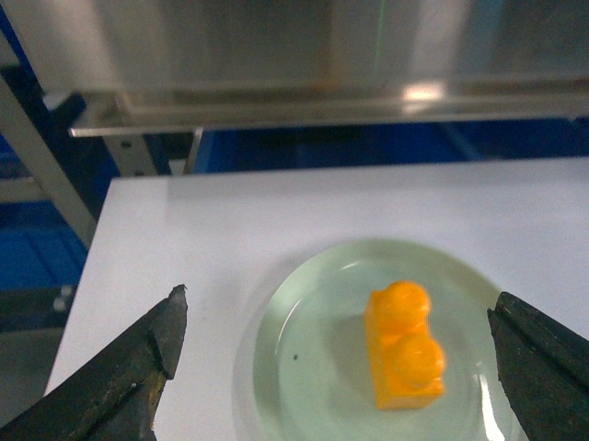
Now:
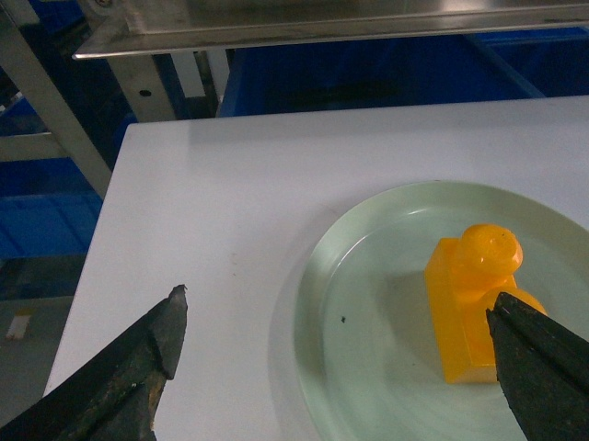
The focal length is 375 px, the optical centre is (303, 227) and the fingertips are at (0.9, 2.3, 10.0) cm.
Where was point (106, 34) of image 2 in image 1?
[97, 109]
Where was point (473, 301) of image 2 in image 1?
[393, 343]
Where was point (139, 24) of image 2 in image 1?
[126, 101]
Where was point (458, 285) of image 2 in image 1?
[383, 330]
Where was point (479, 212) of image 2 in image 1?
[409, 265]
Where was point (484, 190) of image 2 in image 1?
[413, 248]
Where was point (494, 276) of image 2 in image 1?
[408, 323]
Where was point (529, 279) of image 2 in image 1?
[441, 322]
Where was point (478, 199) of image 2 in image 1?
[408, 255]
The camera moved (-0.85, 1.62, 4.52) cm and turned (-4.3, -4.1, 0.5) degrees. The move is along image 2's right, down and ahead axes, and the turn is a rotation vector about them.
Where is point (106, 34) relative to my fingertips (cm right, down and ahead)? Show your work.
Same point in image 1: (97, 109)
Lens distortion: small
Corrected for the turn = (97, 109) rotated by (4.3, 4.1, -0.5) degrees = (125, 84)
Parallax in y = 84 - 34 = 50 px
Pixels from centre = 84 - 227 = -143 px
Depth = (focal length · move down - pixels from centre · move ahead) / parallax = (375 · 1.62 - (-143) · 4.52) / 50 = (607.5 - (-646.36)) / 50 = 1253.86 / 50 = 25.1 cm
Right of the camera = (x - centre x) · depth / focal length = (106 - 303) · 25.1 / 375 = -13.2 cm
Down from the camera = (y - centre y) · depth / focal length = (34 - 227) · 25.1 / 375 = -12.9 cm
From the fingertips = (right, down, depth) - fingertips = (-13.2, -12.9, 25.1) - (0.9, 2.3, 10.0) = (-14.1, -15.2, 15.1) cm
Would the fingertips close on that exact spot? no
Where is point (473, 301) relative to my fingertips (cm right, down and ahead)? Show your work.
Same point in image 1: (393, 343)
Lens distortion: small
Corrected for the turn = (393, 343) rotated by (4.3, 4.1, -0.5) degrees = (421, 314)
Parallax in x = 421 - 473 = -52 px
Pixels from centre = 421 - 303 = 118 px
Depth = (focal length · move right - pixels from centre · move ahead) / parallax = (375 · (-0.85) - 118 · 4.52) / (-52) = (-318.75 - 533.36) / (-52) = -852.11 / (-52) = 16.4 cm
Right of the camera = (x - centre x) · depth / focal length = (473 - 303) · 16.4 / 375 = 7.4 cm
Down from the camera = (y - centre y) · depth / focal length = (301 - 227) · 16.4 / 375 = 3.2 cm
From the fingertips = (right, down, depth) - fingertips = (7.4, 3.2, 16.4) - (0.9, 2.3, 10.0) = (6.5, 0.9, 6.4) cm
Would the fingertips close on that exact spot? no
